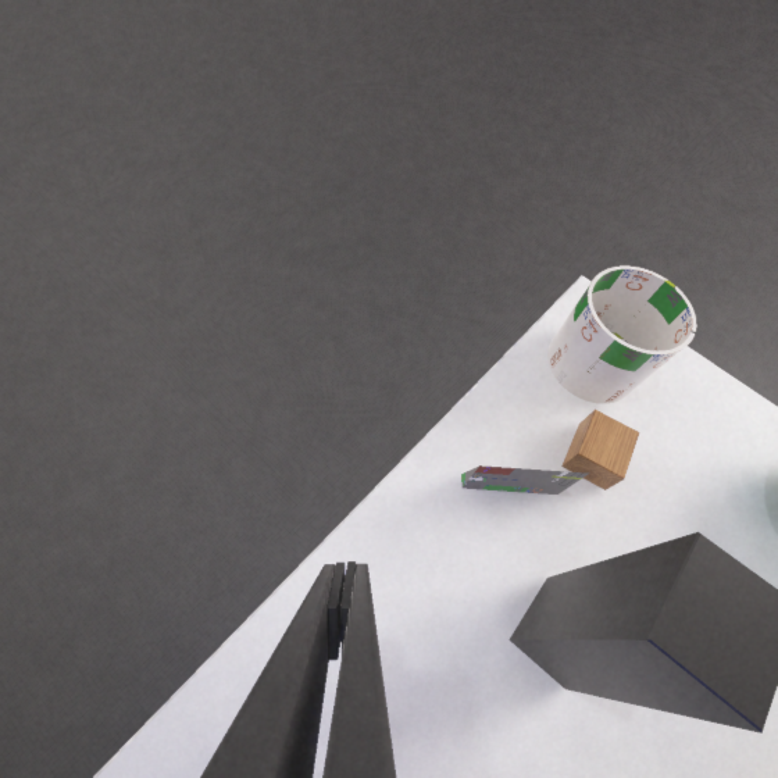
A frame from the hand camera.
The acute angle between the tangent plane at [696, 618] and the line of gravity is 90°.
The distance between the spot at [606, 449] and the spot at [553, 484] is 0.050 meters.
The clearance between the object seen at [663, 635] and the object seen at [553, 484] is 0.060 meters.
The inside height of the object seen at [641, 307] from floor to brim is 0.071 meters.
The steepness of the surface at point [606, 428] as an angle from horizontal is 0°.
